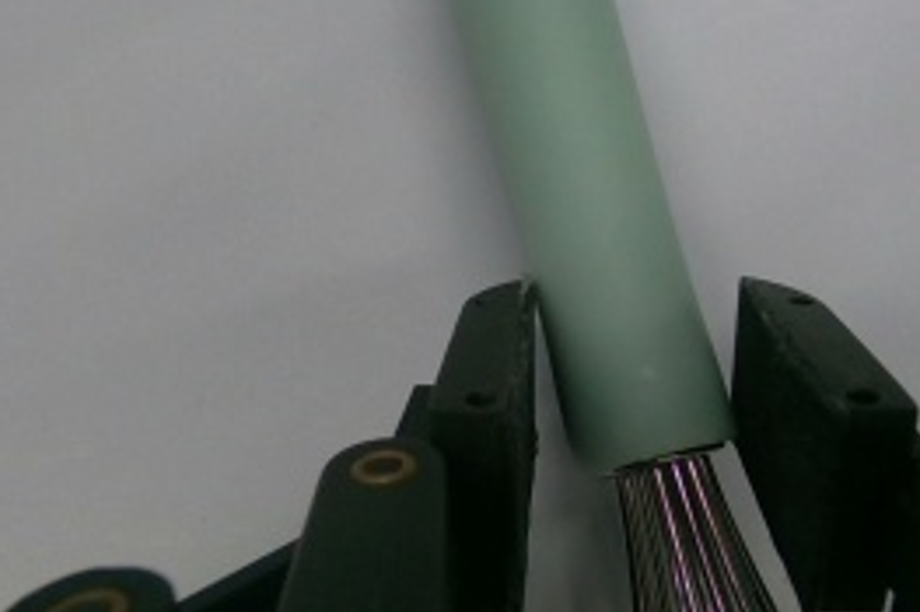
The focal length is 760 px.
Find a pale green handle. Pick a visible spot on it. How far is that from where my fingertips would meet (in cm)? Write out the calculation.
Where the fingertips would meet: at (624, 314), depth ≈ 11.2 cm
Pale green handle: at (641, 389), depth ≈ 9.5 cm
Forward = object depth − fingertip depth = 9.5 − 11.2 = -1.7 cm
Right of the fingertips ≈ 0.1 cm
Down from the fingertips ≈ 0.9 cm
Straight-line distance = √(forward² + right² + down²) = √((-1.7)² + 0.1² + 0.9²) = 1.9 cm
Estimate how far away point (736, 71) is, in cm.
13.2
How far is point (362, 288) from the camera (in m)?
0.123
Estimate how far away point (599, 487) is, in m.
0.119
